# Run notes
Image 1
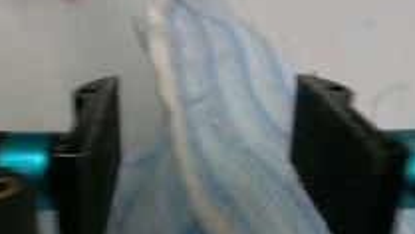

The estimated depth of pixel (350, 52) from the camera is 24 centimetres.
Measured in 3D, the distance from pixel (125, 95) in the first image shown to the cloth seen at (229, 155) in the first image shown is 6 centimetres.
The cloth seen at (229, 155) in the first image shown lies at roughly 19 centimetres from the camera.
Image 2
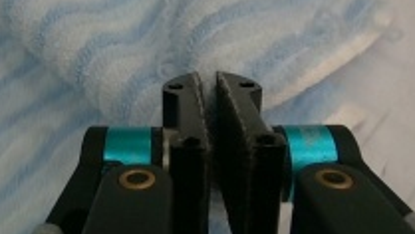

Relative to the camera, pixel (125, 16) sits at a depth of 16 centimetres.
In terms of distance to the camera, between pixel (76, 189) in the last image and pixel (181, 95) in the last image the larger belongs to pixel (181, 95) in the last image.
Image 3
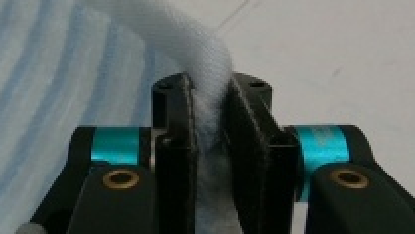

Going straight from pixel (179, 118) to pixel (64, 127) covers 10 centimetres.
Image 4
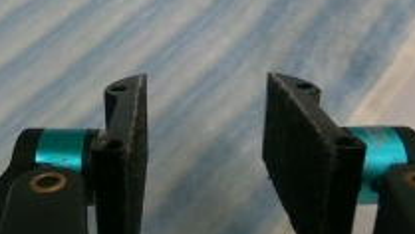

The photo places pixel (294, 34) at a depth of 16 centimetres.
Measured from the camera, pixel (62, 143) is 8 centimetres away.
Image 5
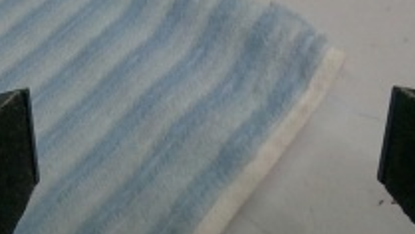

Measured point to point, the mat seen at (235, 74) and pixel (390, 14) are 7 centimetres apart.
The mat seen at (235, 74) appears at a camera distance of 18 centimetres.
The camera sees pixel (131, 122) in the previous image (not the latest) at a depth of 8 centimetres.
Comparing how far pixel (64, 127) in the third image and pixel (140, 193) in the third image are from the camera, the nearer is pixel (140, 193) in the third image.
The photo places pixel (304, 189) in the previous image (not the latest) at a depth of 8 centimetres.
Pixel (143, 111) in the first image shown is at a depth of 20 centimetres.
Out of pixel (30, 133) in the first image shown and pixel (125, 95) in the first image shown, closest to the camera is pixel (30, 133) in the first image shown.
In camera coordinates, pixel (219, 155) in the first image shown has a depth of 19 centimetres.
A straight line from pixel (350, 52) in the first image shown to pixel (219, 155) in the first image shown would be 10 centimetres long.
